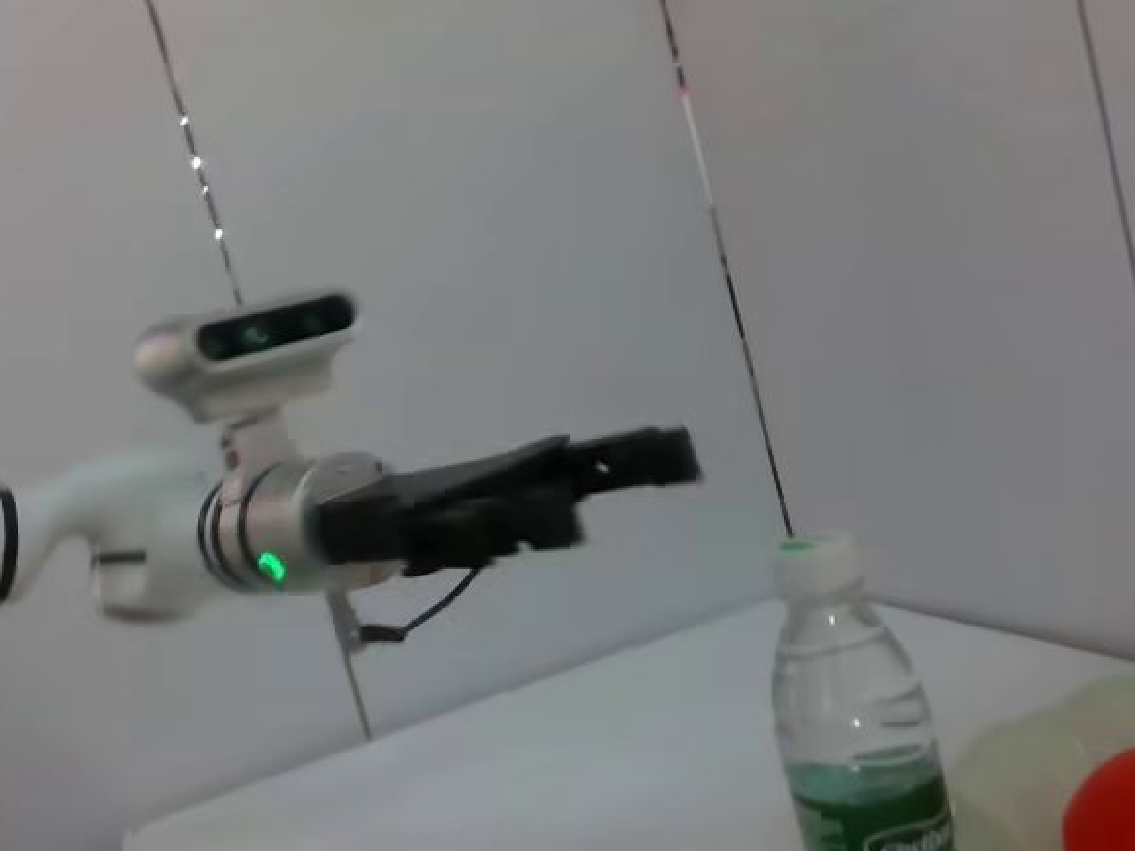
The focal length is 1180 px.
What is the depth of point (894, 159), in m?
0.798
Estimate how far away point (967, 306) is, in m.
0.777
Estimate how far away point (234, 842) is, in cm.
79.9
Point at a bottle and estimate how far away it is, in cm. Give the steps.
Position in the image: (857, 750)
Endpoints: (782, 760), (931, 729)
Size in the image = sqrt((931 - 782)^2 + (760 - 729)^2) = 152 px
True size ≈ 5.8 cm
Distance = focal length * true size / size in the image = 1180 * 5.8 / 152 = 45.0 cm
